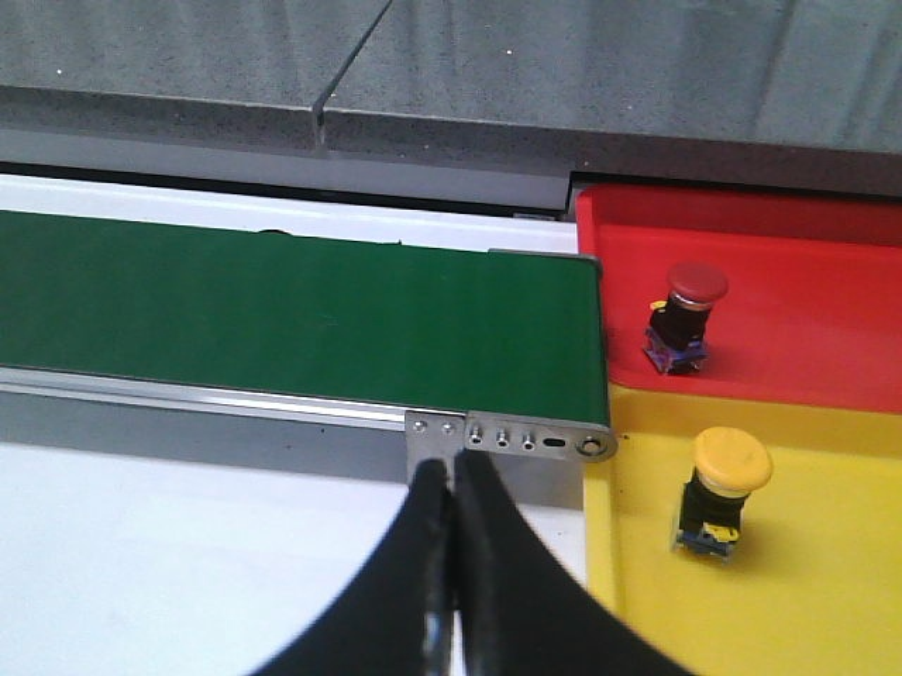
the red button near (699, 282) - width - 4 centimetres
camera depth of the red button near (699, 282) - 44 centimetres
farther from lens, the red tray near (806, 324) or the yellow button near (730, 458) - the red tray
